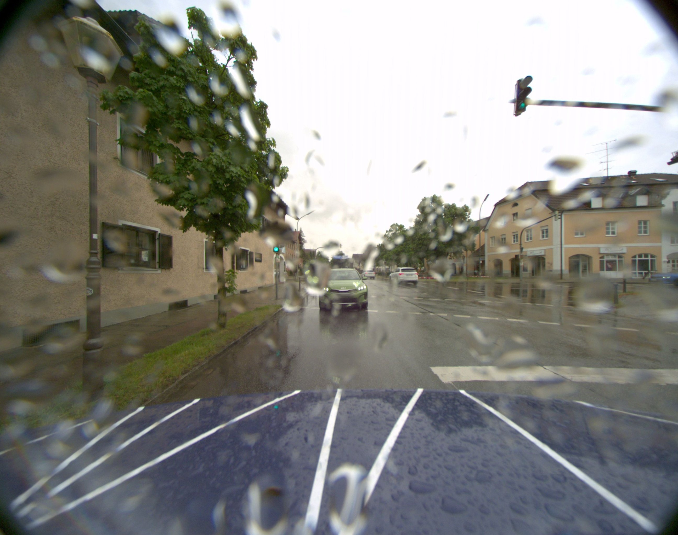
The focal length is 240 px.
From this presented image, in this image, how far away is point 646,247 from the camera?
2621 cm

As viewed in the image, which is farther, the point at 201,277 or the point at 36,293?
the point at 201,277

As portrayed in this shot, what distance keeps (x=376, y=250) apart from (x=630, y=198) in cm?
5465

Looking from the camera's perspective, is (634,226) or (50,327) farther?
(634,226)

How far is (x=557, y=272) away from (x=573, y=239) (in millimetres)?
4057

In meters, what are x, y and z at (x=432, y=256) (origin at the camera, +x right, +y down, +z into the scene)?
(14.41, -2.07, 37.12)

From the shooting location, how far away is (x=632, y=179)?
3080cm

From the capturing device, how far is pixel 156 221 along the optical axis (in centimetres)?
766

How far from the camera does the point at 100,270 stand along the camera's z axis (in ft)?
19.2

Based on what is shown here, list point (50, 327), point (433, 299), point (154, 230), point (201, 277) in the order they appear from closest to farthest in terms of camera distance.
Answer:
point (50, 327), point (154, 230), point (201, 277), point (433, 299)

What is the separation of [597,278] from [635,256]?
4.45 metres

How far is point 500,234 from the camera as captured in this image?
36825 mm

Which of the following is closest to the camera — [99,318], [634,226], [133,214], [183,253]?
[99,318]

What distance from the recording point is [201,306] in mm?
9784

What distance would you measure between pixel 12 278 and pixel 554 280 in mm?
39327

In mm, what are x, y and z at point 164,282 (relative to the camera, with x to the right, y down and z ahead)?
(-5898, 410, 7973)

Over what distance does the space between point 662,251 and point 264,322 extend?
4214cm

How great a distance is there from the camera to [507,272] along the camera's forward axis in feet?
116

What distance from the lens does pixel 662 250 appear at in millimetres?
25994

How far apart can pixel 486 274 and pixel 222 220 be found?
44345 millimetres

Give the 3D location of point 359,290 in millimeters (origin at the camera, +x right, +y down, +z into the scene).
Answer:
(675, 715, 8500)

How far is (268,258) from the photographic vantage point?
18164 mm

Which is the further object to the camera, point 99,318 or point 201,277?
point 201,277
